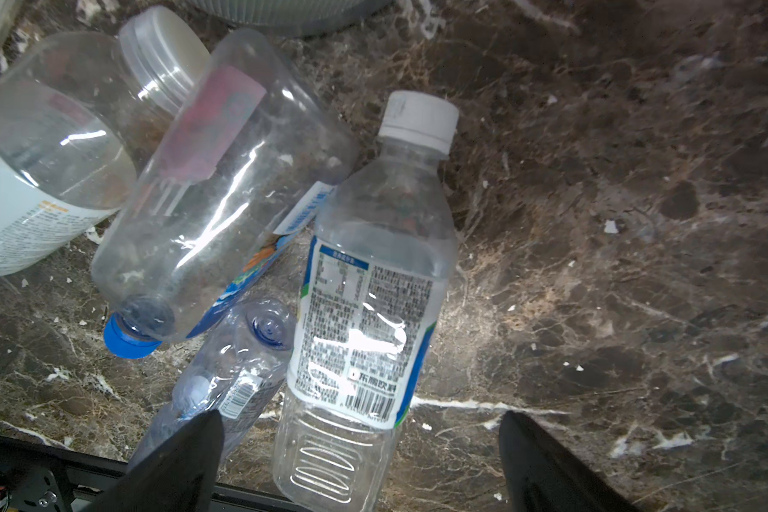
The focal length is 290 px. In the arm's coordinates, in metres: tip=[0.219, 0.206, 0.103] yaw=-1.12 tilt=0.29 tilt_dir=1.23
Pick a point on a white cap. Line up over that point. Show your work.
White cap: at (420, 118)
Going straight down, the gripper lands at: (369, 373)
Offset right in the picture ≈ 0.017 m
Offset up in the picture ≈ 0.094 m
Picture right, in the arm's axes = (cos(yaw), sin(yaw)) = (cos(-1.12), sin(-1.12)) = (0.436, -0.900)
Picture up, in the arm's axes = (-sin(yaw), cos(yaw)) = (0.900, 0.436)
Move = offset right × picture right + offset up × picture up = 0.017 × (0.436, -0.900) + 0.094 × (0.900, 0.436) = (0.092, 0.026) m
Target = tip + move = (0.219, 0.206) + (0.092, 0.026) = (0.311, 0.232) m
Length of the move = √(0.092² + 0.026²) = 0.096 m
Already lined up (within 0.02 m)? 0.096 ≥ 0.02, so no
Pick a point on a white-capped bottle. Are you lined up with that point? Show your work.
White-capped bottle: at (383, 244)
Going straight down, the gripper lands at: (369, 373)
Offset right in the picture ≈ 0.005 m
Offset up in the picture ≈ 0.052 m
Picture right, in the arm's axes = (cos(yaw), sin(yaw)) = (cos(-1.12), sin(-1.12)) = (0.436, -0.900)
Picture up, in the arm's axes = (-sin(yaw), cos(yaw)) = (0.900, 0.436)
Move = offset right × picture right + offset up × picture up = 0.005 × (0.436, -0.900) + 0.052 × (0.900, 0.436) = (0.049, 0.018) m
Target = tip + move = (0.219, 0.206) + (0.049, 0.018) = (0.268, 0.224) m
Length of the move = √(0.049² + 0.018²) = 0.052 m
Lined up (within 0.02 m)? 0.052 ≥ 0.02, so no
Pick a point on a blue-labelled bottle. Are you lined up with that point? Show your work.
Blue-labelled bottle: at (255, 153)
Going straight down, the gripper lands at: (369, 373)
Offset right in the picture ≈ -0.044 m
Offset up in the picture ≈ 0.083 m
Picture right, in the arm's axes = (cos(yaw), sin(yaw)) = (cos(-1.12), sin(-1.12)) = (0.436, -0.900)
Picture up, in the arm's axes = (-sin(yaw), cos(yaw)) = (0.900, 0.436)
Move = offset right × picture right + offset up × picture up = -0.044 × (0.436, -0.900) + 0.083 × (0.900, 0.436) = (0.056, 0.076) m
Target = tip + move = (0.219, 0.206) + (0.056, 0.076) = (0.275, 0.282) m
Length of the move = √(0.056² + 0.076²) = 0.094 m
Lined up (within 0.02 m)? 0.094 ≥ 0.02, so no
